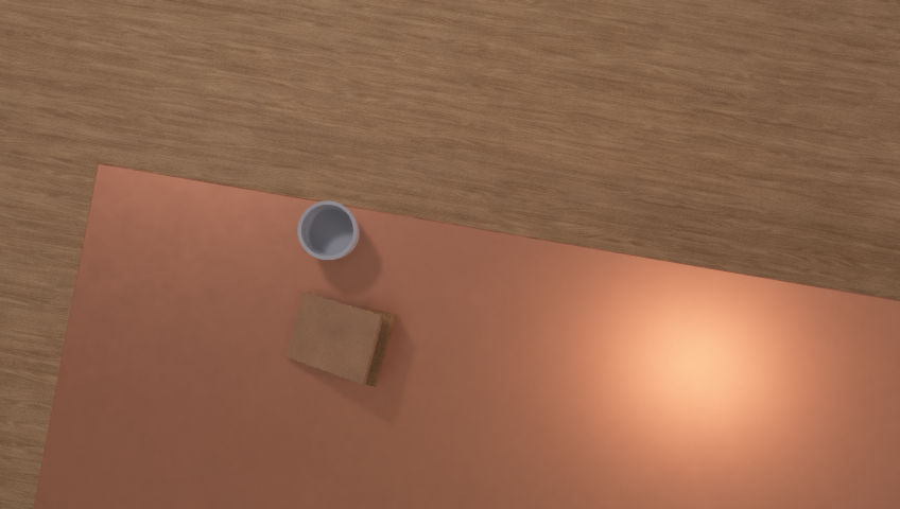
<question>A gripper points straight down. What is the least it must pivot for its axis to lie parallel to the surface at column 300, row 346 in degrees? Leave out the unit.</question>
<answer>62</answer>
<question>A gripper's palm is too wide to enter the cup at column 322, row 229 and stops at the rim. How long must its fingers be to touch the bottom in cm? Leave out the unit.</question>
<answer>4.8</answer>
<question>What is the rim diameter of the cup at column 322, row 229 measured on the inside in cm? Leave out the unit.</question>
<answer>6.8</answer>
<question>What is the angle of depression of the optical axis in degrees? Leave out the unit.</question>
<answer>88</answer>
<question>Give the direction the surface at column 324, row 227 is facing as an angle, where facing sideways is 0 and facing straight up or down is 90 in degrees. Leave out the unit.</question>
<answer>90</answer>
